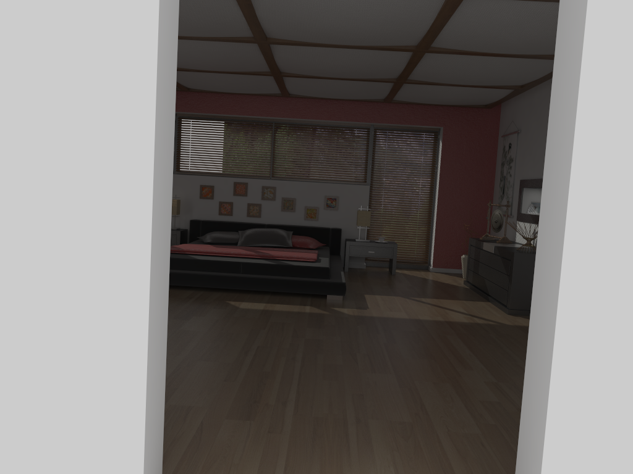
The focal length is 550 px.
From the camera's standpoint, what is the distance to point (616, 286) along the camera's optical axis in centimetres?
159

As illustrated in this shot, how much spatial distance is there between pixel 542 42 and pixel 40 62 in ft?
12.3

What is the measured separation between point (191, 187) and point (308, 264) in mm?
2910

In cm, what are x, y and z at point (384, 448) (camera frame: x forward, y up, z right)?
(237, -92, 30)

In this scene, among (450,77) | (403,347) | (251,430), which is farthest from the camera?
(450,77)

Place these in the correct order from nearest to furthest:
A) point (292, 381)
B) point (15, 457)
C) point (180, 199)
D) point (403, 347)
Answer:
point (15, 457) < point (292, 381) < point (403, 347) < point (180, 199)

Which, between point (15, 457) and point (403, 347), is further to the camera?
point (403, 347)

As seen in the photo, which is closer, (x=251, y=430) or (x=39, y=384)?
(x=39, y=384)

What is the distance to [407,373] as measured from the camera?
11.1ft

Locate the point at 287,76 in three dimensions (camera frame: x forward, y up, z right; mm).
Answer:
(6213, 1825, -326)

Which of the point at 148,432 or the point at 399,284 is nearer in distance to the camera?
the point at 148,432

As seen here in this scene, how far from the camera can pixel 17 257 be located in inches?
64.0

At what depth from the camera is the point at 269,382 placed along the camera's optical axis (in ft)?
10.1

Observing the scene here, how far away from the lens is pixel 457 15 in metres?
3.82

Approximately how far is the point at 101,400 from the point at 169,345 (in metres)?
2.06

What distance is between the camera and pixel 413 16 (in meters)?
3.87

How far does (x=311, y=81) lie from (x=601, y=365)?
536cm

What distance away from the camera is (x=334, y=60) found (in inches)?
205

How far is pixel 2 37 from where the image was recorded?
1.57m

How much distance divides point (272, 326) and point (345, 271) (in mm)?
3263

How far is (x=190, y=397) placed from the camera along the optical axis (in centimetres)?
280

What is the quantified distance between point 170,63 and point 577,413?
162 centimetres

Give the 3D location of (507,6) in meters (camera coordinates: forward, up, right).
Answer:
(3.58, 1.51, 1.25)
